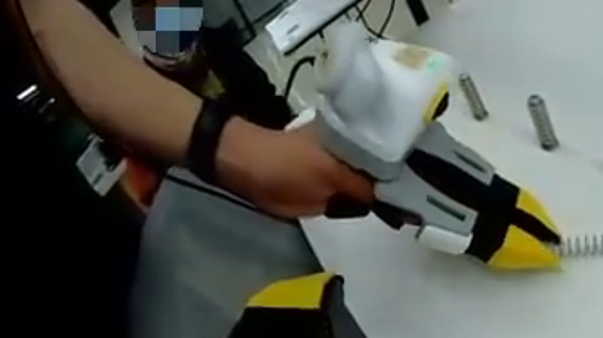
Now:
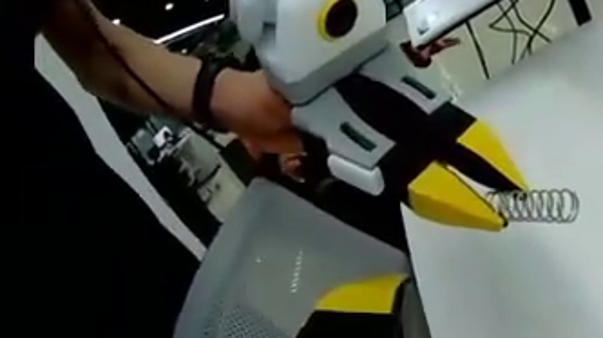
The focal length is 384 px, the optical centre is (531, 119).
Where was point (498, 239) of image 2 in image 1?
hidden
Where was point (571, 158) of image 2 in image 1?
hidden
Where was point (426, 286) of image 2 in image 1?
[318, 246]
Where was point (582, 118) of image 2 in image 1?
hidden
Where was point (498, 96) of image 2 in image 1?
hidden
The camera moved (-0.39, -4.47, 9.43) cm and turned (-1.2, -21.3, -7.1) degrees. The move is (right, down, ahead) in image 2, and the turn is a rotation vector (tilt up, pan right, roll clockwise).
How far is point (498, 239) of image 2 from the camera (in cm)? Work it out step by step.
Same point in image 1: hidden, so can't triangulate
Estimated depth ~ 33.1 cm
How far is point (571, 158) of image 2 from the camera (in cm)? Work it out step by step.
Same point in image 1: hidden, so can't triangulate
Estimated depth ~ 38.3 cm
